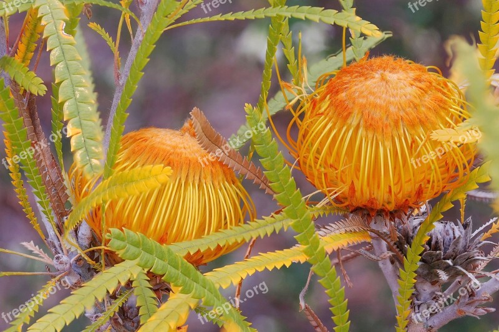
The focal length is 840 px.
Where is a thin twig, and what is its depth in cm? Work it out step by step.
Location: (385, 262)
Endpoints: (376, 217), (397, 302)
Span in pixels = √((397 - 376)² + (302 - 217)²) = 88 px
Actual span ≈ 4.2 cm
Depth = focal length × actual span / span in pixels = 840 × 4.2 / 88 = 40.1 cm
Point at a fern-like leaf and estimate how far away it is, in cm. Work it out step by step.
Location: (300, 217)
Endpoints: (247, 105), (347, 329)
Span in pixels = √((347 - 247)² + (329 - 105)²) = 245 px
Actual span ≈ 9.5 cm
Depth = focal length × actual span / span in pixels = 840 × 9.5 / 245 = 32.6 cm
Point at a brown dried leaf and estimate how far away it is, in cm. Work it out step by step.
Location: (42, 152)
Endpoints: (13, 81), (65, 216)
Span in pixels = √((65 - 13)² + (216 - 81)²) = 145 px
Actual span ≈ 6.7 cm
Depth = focal length × actual span / span in pixels = 840 × 6.7 / 145 = 38.8 cm
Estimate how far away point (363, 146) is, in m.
0.369
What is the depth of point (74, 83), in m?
0.342
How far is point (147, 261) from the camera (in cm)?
30.5
